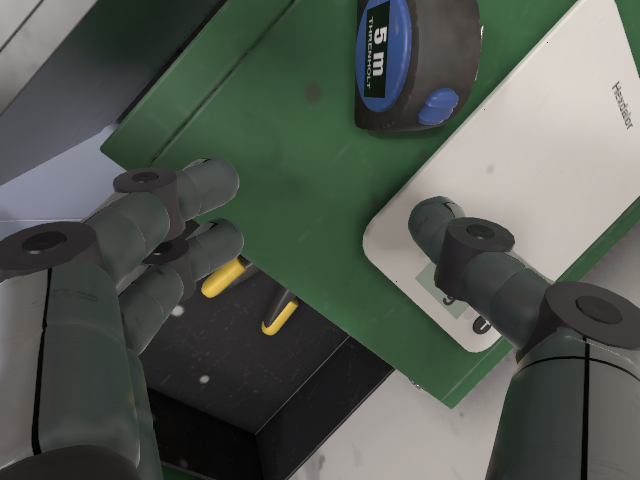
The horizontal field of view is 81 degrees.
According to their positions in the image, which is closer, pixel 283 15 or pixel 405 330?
pixel 283 15

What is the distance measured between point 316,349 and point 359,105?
1.034 ft

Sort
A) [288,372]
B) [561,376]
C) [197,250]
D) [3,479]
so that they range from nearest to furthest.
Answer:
[3,479]
[561,376]
[197,250]
[288,372]

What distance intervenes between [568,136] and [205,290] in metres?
0.318

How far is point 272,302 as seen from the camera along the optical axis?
39.3 cm

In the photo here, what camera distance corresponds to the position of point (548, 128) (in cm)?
24.7

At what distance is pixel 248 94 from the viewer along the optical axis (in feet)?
0.648

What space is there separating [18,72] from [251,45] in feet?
0.451

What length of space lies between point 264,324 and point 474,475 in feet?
0.794

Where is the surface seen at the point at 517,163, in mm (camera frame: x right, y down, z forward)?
(133, -51, 249)

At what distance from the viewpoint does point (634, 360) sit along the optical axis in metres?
0.068

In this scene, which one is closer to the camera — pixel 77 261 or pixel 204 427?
pixel 77 261

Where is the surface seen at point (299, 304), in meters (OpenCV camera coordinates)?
(-0.023, 0.072, 0.414)

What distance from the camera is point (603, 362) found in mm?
64

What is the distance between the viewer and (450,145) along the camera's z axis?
0.747ft

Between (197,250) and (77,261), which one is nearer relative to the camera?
(77,261)

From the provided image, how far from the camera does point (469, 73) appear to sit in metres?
0.161

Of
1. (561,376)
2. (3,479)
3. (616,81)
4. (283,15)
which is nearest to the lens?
(3,479)

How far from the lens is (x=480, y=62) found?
0.766ft

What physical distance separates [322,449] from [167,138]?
42.8cm

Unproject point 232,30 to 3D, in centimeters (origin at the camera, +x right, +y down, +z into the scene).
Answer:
(-4.3, -10.4, 18.4)

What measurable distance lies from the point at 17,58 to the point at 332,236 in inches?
8.15

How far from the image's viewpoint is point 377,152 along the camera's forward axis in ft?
0.766
